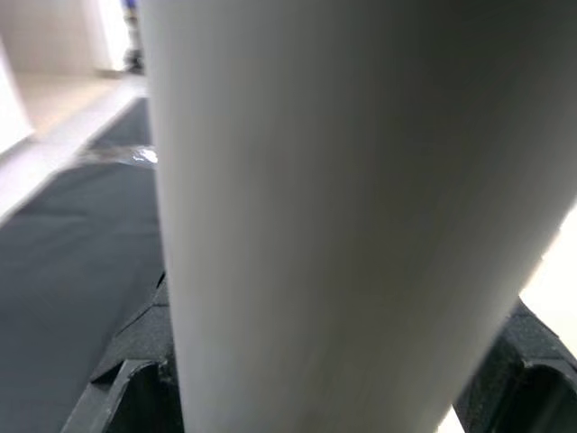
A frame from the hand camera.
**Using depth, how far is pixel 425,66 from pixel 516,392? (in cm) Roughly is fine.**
Around 6cm.

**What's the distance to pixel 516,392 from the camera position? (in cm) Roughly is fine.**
6cm.

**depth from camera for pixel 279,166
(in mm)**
Depth: 47mm.

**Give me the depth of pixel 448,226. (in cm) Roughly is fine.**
Estimated at 5cm.

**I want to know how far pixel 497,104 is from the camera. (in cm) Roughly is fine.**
That's 4cm.

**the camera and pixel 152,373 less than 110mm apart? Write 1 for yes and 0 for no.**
1

